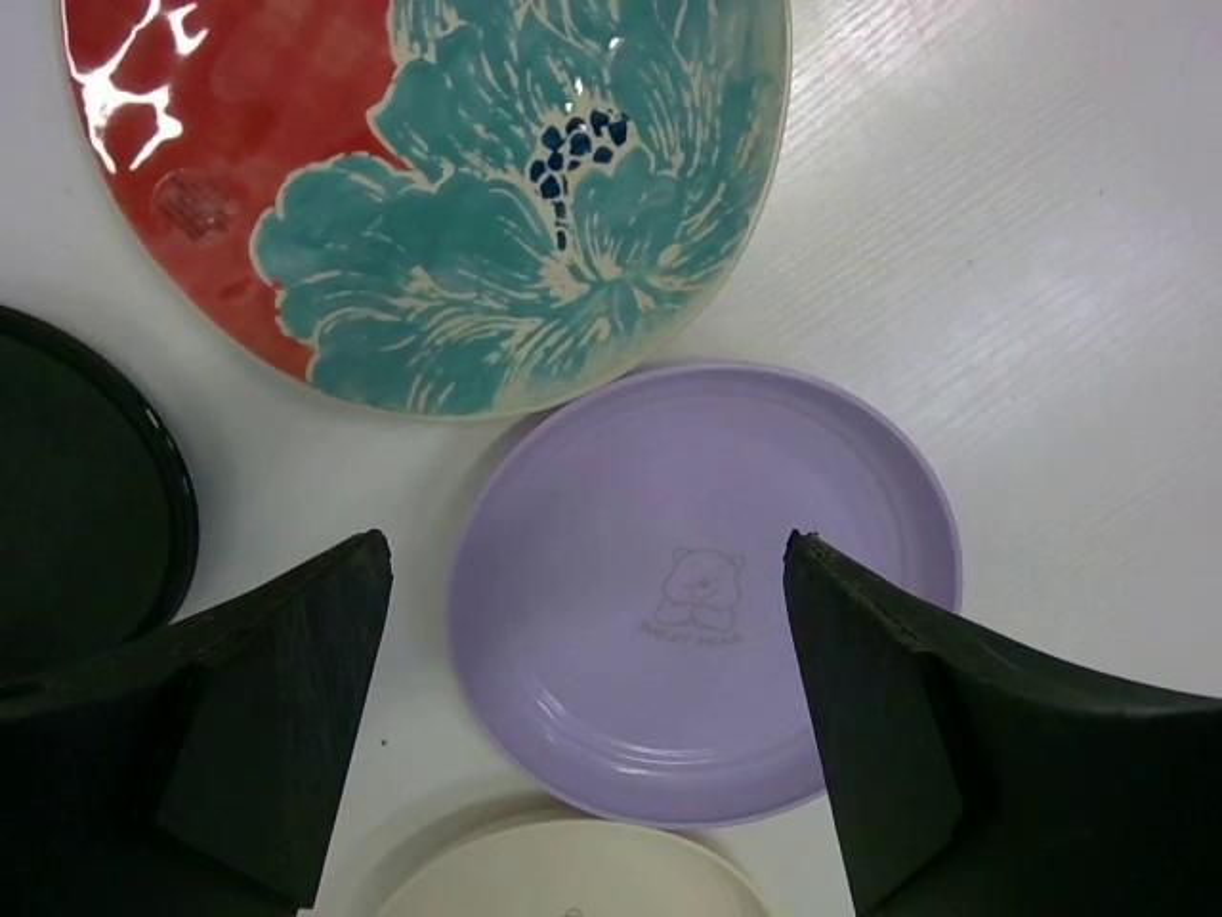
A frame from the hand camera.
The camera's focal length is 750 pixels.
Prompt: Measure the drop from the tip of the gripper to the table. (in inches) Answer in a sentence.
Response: To bring its tips level with the table, the hand must descend 5.5 inches.

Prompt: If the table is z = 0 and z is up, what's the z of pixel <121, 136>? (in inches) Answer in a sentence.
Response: Measured up from the table, pixel <121, 136> is at 0.9 inches.

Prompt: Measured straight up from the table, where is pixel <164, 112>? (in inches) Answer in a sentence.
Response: Measured up from the table, pixel <164, 112> is at 0.7 inches.

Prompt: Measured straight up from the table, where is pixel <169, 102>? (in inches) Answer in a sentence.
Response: Relative to the table, the height of pixel <169, 102> is 0.7 inches.

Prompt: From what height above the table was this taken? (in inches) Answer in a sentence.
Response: The lens's height over the table is 10.9 inches.

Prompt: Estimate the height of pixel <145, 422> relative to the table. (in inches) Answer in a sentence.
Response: Pixel <145, 422> is 0.6 inches above the table.

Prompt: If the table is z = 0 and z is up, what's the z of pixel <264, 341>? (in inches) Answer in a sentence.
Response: Measured up from the table, pixel <264, 341> is at 1.0 inches.

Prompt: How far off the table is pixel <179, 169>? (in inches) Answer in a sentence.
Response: Pixel <179, 169> is 0.7 inches above the table.

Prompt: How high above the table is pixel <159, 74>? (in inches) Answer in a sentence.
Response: Relative to the table, the height of pixel <159, 74> is 0.7 inches.

